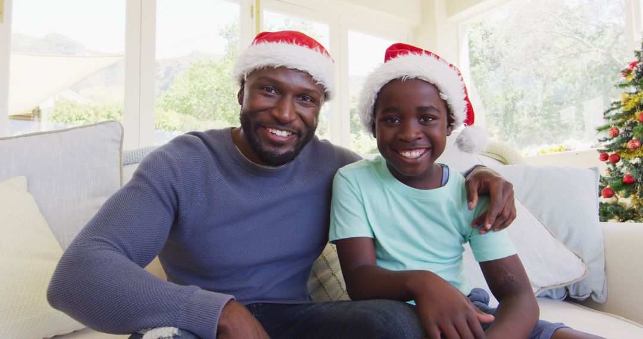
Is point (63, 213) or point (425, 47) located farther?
point (425, 47)

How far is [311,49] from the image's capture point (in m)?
1.16

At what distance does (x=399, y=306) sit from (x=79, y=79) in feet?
12.2

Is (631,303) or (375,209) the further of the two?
(631,303)

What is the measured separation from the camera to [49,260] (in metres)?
1.13

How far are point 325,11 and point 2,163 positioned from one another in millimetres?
4244

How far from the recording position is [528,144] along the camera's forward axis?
487cm

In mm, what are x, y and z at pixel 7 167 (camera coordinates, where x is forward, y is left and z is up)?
(1270, 900, 6)

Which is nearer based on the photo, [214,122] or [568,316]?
[568,316]

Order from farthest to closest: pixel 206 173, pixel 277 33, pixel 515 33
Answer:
pixel 515 33, pixel 277 33, pixel 206 173

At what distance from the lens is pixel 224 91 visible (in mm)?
4277

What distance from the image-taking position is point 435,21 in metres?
5.43

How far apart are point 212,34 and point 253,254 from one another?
12.2 ft

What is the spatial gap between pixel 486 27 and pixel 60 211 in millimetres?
5283

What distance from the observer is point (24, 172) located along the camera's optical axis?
128 centimetres

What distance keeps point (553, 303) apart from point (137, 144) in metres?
3.41

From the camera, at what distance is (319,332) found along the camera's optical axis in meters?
0.92

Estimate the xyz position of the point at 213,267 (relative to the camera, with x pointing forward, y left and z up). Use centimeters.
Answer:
(101, 25, -22)

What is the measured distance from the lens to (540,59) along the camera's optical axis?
4.74 meters

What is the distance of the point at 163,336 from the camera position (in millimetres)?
702

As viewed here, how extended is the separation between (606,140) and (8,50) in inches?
181

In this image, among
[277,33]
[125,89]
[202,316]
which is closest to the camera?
[202,316]

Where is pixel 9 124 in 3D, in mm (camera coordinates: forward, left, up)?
(3402, 2393, 345)
